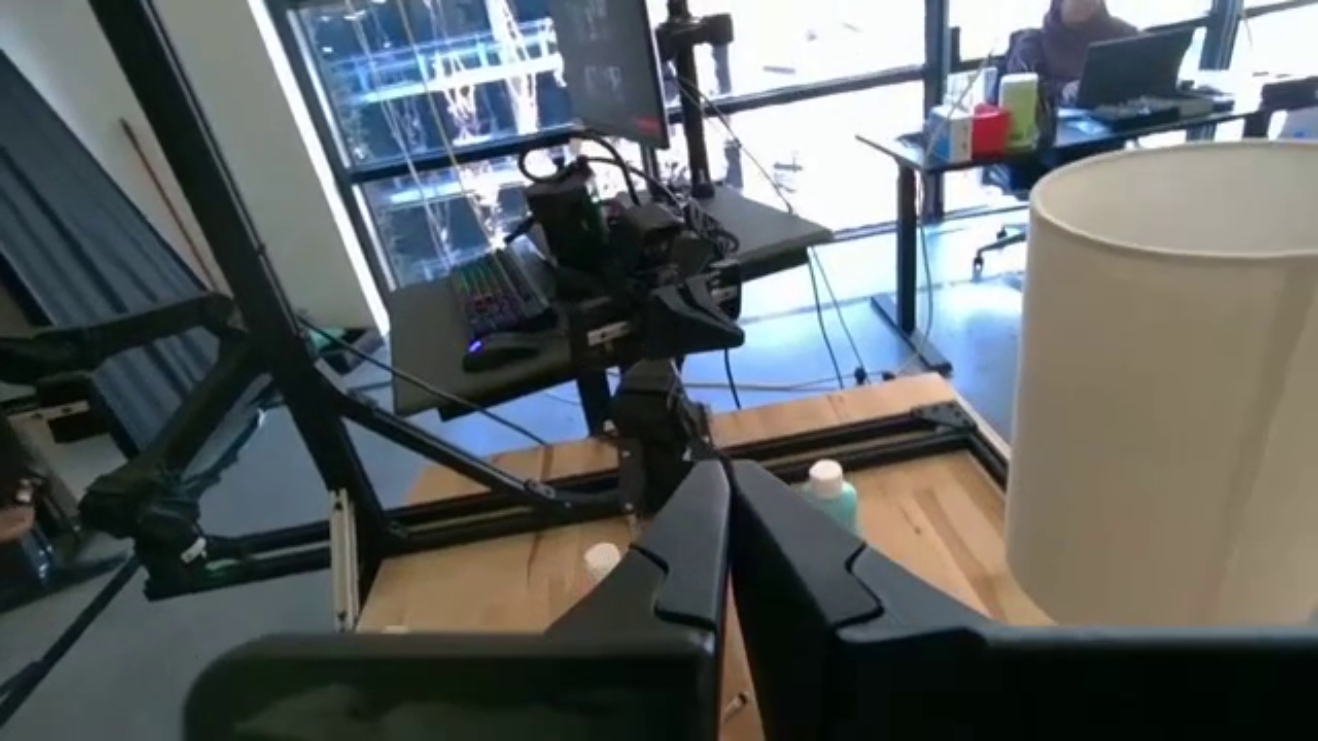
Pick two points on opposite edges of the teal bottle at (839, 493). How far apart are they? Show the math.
True size: about 5.2 cm
Endpoints: (810, 471), (856, 507)
Size in pixels = sqrt((856 - 810)^2 + (507 - 471)^2) = 58 px
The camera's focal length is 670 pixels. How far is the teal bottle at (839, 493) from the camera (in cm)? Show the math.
Distance = focal length * true size / size in pixels = 670 * 5.2 / 58 = 60.1 cm
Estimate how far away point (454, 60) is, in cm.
333.7
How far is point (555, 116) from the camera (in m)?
3.49
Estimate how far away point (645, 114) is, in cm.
109.3
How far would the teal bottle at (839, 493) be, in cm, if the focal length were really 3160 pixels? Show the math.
Distance = focal length * true size / size in pixels = 3160 * 5.2 / 58 = 283.3 cm
